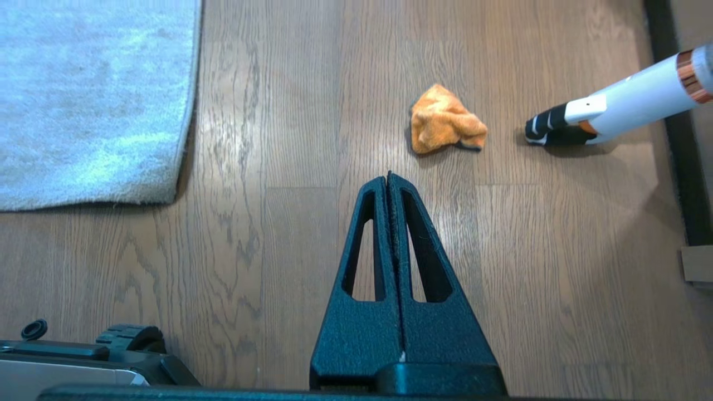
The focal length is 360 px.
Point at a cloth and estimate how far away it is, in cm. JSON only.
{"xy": [445, 118], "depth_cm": 59.1}
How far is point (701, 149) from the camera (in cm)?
61.5
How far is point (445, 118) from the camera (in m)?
0.59
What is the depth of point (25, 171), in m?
0.64
